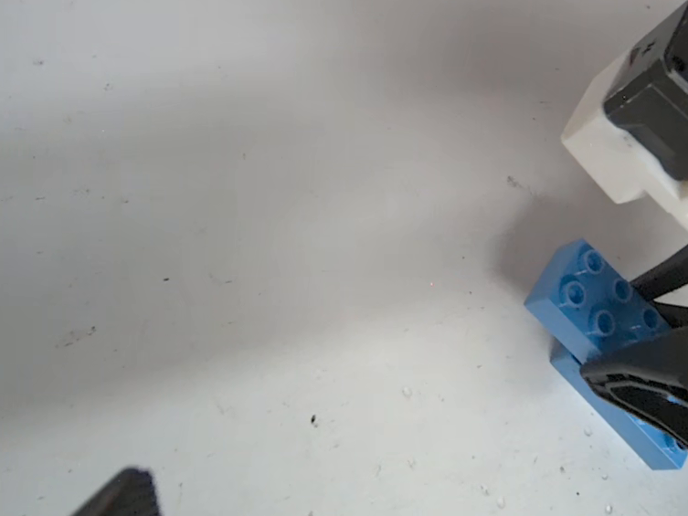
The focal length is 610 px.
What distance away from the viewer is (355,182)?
283 millimetres

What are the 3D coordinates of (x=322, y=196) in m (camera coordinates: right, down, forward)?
(-0.008, -0.027, 0.279)

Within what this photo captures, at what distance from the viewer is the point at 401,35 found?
309 mm

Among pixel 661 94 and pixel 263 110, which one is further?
pixel 263 110

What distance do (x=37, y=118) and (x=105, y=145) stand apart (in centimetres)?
2.8

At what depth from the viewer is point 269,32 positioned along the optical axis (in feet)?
0.97

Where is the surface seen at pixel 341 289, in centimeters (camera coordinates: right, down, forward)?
(0.1, 1.1, 26.9)

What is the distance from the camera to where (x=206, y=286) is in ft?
0.85

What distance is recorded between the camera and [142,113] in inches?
10.78

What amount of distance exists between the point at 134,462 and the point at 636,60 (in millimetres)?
210

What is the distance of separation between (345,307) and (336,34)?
12.9cm

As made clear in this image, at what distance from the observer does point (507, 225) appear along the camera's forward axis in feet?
0.95

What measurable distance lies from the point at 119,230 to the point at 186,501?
0.10 meters

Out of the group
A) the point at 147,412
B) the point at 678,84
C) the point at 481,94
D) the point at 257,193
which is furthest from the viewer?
the point at 481,94

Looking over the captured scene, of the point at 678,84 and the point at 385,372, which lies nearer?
the point at 678,84

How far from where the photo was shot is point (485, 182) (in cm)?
29.6

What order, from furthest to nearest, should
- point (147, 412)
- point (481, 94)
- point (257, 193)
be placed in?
point (481, 94) → point (257, 193) → point (147, 412)

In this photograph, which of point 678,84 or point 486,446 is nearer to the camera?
point 678,84

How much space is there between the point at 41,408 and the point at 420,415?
0.14 m

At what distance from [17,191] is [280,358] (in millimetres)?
117

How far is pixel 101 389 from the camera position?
0.25 m

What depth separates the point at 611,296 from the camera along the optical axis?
0.787ft

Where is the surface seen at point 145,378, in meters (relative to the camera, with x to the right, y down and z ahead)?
(-0.069, 0.038, 0.249)
